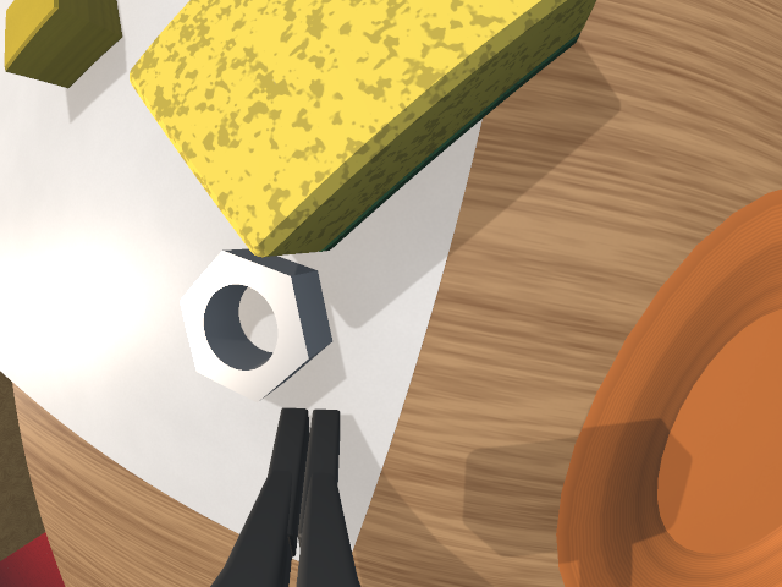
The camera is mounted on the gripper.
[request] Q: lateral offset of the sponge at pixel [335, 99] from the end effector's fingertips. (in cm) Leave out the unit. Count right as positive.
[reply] +0.9
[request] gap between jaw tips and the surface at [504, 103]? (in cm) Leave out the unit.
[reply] 9.3
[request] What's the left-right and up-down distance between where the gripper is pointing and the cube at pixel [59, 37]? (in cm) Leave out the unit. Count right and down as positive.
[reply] -8.7, -11.0
